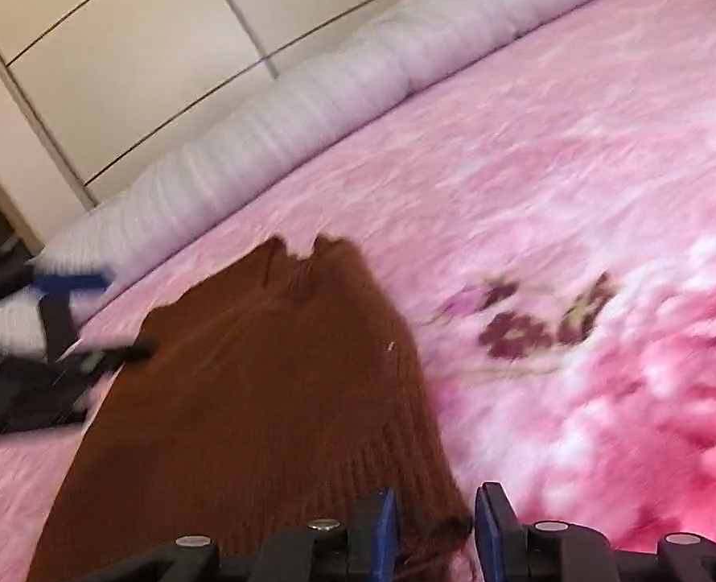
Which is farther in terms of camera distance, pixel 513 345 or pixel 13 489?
pixel 13 489

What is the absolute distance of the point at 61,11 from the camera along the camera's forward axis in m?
2.056

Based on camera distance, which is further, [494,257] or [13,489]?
[13,489]

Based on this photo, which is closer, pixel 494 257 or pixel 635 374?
pixel 635 374

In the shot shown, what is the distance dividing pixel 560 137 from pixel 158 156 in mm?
2153

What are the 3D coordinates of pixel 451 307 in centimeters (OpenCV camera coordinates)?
(5.1, 0.9, 32.6)

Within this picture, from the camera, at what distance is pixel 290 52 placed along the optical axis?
7.640ft

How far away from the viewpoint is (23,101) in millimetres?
2148

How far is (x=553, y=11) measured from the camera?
1.044m

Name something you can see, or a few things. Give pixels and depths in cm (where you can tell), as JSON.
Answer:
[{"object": "brown knitted sweater", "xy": [267, 398]}, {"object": "long striped bolster", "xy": [354, 67], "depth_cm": 104.4}]

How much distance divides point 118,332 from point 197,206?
30.6cm

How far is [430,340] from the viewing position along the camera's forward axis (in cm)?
30.6

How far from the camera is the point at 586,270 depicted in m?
0.277

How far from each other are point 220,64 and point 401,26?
4.699 feet

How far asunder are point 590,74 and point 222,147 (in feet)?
2.205

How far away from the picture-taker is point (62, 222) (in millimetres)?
2329

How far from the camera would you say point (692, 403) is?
0.568ft

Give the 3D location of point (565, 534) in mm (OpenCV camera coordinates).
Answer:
(34, 41, 89)
